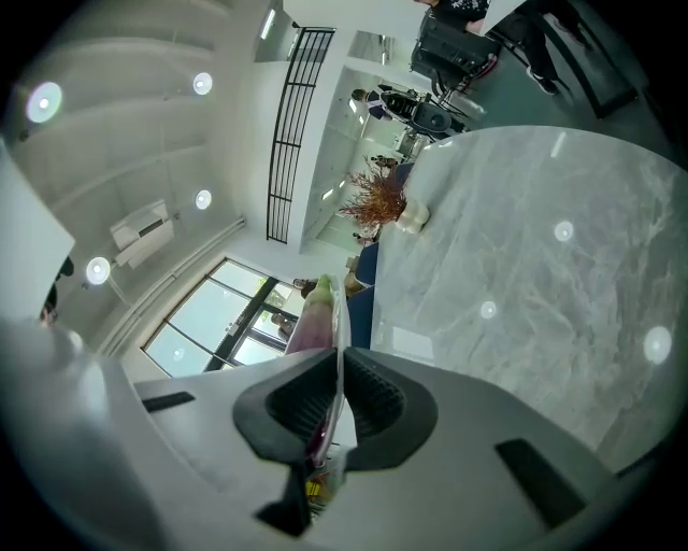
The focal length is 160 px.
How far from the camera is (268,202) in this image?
4729 mm

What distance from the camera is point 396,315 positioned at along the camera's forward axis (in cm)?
44.4

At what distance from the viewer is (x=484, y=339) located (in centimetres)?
15.8

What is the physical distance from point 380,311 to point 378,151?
8.684 metres

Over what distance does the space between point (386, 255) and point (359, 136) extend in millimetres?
8518

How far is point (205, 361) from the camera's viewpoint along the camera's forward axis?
2718 millimetres

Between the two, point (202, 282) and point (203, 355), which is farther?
point (202, 282)

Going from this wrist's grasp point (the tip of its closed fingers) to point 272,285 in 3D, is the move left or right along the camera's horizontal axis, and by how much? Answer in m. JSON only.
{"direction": "left", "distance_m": 2.123}

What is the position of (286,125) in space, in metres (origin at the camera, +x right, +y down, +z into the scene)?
(-1.433, -3.771, 3.216)

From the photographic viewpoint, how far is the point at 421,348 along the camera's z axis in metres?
0.276

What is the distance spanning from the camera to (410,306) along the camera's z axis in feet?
1.273

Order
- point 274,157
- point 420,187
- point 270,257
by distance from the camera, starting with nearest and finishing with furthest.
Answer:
point 420,187, point 274,157, point 270,257

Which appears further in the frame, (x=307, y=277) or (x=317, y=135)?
(x=307, y=277)

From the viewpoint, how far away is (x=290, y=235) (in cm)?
534.4

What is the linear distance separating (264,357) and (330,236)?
5243mm

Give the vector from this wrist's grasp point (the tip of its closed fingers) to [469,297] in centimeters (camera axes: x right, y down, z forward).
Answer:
(20.2, -1.4, 10.5)

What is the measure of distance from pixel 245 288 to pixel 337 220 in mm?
5496

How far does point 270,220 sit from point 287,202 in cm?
99.6

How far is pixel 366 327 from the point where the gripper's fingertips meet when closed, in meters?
0.619

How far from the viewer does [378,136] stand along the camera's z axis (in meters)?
6.229

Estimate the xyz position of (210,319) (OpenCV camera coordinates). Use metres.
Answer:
(-3.373, 1.200, 3.402)

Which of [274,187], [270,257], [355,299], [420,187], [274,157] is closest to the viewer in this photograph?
[420,187]

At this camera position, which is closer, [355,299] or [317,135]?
[355,299]

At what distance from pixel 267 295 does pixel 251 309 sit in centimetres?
63.8

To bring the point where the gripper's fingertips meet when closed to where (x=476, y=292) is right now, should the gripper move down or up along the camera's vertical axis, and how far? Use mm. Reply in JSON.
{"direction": "up", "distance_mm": 23}

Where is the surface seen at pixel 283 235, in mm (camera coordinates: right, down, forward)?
(-2089, -1309, 5498)

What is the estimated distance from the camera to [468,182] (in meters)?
0.285
